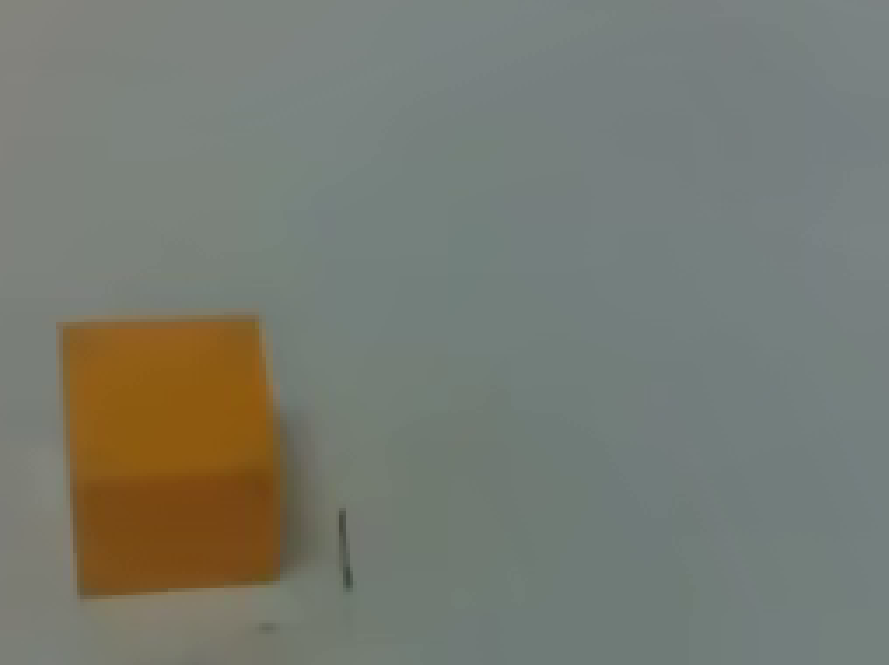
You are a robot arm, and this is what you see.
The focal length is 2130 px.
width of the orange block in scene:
40 millimetres.
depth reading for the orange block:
420 millimetres.
